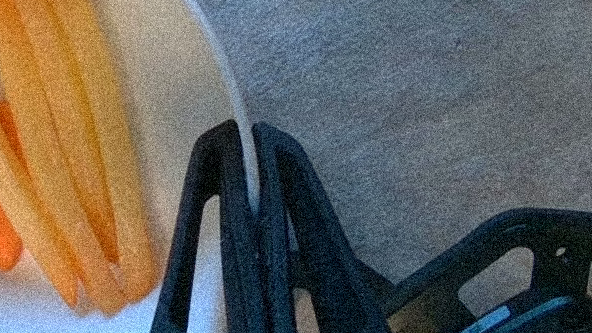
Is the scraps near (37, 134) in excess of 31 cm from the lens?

No

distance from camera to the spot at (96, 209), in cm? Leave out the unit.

13.9

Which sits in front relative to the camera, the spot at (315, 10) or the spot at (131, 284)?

spot at (131, 284)

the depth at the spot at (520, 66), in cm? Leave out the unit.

75.6

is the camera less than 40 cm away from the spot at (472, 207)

No

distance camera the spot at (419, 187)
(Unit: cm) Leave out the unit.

79.4

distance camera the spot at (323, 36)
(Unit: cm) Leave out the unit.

74.7

